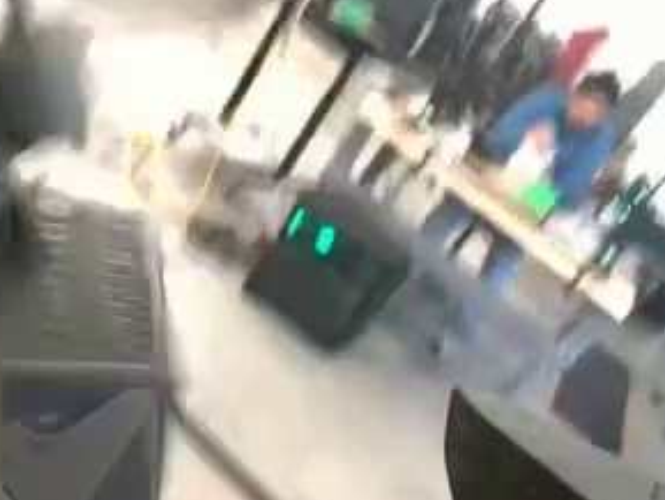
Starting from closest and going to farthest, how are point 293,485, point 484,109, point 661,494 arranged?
point 661,494 < point 293,485 < point 484,109

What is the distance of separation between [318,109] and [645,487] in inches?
146.69

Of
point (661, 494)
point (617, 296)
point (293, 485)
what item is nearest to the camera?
point (661, 494)

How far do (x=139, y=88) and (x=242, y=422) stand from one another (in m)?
2.470

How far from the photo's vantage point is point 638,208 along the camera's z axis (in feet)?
11.279

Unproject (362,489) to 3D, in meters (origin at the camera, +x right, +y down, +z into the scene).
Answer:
(0.094, 0.807, 2.477)

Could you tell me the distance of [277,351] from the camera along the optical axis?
2.850 m

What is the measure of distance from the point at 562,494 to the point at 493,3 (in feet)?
12.040

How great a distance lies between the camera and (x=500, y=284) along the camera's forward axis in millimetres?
3212

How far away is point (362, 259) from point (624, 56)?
1.537 meters

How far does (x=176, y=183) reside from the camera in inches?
137.11

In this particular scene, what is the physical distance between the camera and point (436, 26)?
350.1 centimetres

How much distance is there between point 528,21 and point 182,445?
248.2 centimetres

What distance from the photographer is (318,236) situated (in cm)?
296.9

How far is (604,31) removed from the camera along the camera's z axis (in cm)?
347.1

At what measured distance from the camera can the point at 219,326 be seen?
108.70 inches

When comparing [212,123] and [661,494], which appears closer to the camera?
[661,494]

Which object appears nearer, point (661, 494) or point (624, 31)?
point (661, 494)

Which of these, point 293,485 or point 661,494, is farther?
point 293,485

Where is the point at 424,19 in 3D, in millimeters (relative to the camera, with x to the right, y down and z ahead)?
(394, -1024, 3432)

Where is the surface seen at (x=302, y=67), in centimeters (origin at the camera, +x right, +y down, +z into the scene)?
(-17.5, -96.3, 399.3)

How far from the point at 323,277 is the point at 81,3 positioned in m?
2.966

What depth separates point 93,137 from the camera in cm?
341.4
